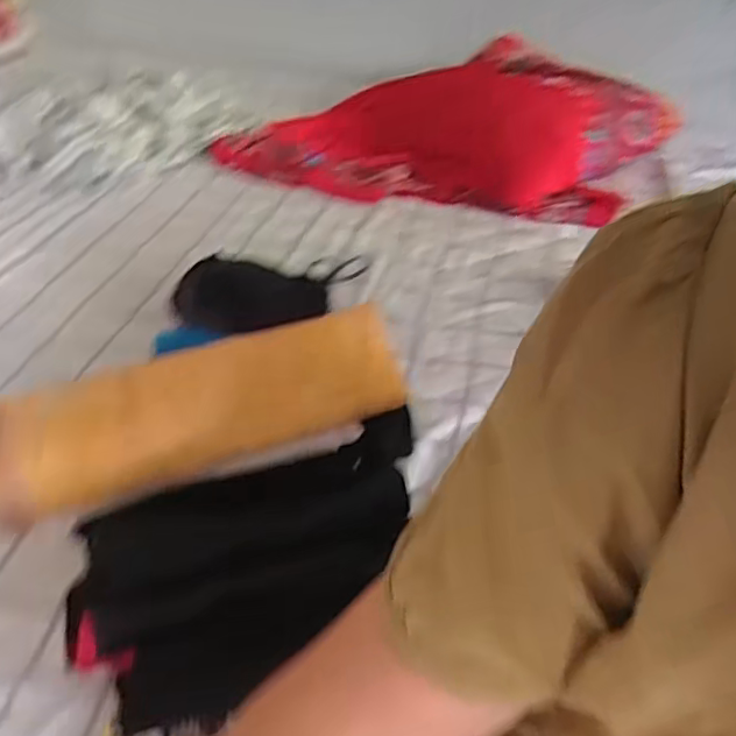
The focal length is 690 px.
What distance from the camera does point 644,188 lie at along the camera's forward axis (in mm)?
1195

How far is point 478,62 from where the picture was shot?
1281mm

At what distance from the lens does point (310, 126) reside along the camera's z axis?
125.4 centimetres

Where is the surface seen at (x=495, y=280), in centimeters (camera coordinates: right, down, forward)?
(17.3, -12.0, 94.1)

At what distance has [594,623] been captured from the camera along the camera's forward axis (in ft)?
0.690

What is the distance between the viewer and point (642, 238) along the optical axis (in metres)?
0.212

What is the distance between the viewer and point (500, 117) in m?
1.191

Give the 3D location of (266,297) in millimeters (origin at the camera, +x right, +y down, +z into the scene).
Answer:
(-126, -87, 858)

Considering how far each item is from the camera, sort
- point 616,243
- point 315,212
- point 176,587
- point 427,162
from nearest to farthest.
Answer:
point 616,243
point 176,587
point 315,212
point 427,162

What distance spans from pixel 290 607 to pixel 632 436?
1.064ft

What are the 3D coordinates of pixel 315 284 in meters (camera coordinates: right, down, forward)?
(-0.067, -0.105, 0.871)

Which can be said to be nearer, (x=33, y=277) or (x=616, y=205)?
(x=33, y=277)

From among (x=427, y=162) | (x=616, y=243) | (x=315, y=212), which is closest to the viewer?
(x=616, y=243)

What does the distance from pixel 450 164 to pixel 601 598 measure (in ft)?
3.407

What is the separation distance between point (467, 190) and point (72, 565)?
82.5 centimetres

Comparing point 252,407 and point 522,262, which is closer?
point 252,407

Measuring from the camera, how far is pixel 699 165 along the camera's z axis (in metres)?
1.253

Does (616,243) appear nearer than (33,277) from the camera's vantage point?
Yes

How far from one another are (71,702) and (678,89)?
1263mm

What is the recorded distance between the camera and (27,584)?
56.2 cm

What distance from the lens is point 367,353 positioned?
529mm

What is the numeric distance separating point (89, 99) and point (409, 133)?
0.519 meters

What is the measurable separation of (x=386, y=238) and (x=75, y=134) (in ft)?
1.729
